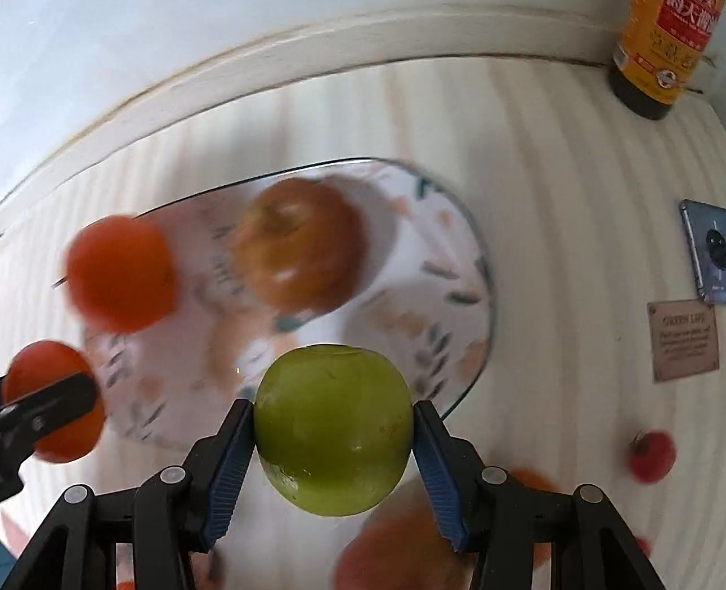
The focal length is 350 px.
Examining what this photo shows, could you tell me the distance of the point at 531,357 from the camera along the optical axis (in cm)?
17.0

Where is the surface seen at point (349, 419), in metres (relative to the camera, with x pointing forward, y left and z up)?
(0.094, 0.003, -0.035)

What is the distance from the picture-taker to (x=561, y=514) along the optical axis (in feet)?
0.19

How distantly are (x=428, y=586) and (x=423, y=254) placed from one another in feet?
0.53

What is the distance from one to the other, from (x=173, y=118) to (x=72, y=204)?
6.39 inches

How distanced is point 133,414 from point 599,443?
11.50 inches

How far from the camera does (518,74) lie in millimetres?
210

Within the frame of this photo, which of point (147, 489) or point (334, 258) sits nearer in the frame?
point (147, 489)

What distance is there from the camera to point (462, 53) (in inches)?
8.71

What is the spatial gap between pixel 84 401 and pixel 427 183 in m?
0.20

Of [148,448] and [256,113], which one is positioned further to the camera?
[256,113]

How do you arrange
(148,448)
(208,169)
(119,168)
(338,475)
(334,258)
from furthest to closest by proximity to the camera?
1. (119,168)
2. (208,169)
3. (148,448)
4. (334,258)
5. (338,475)

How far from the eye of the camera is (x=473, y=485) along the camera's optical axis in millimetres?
69

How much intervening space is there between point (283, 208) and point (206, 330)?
0.10 metres

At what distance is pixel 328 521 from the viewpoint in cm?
16.9

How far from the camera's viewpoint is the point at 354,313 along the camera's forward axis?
0.19 meters

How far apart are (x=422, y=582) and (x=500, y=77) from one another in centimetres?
31.2

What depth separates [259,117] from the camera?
24.2 cm

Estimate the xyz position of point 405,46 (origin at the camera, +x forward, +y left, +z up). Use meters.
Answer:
(0.217, -0.037, 0.192)

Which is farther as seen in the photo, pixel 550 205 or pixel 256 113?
pixel 256 113

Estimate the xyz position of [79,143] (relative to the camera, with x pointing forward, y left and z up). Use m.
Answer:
(0.245, 0.288, 0.167)

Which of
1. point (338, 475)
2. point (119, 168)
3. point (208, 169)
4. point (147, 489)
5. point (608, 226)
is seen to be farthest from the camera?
point (119, 168)

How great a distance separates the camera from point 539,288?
17.7 cm
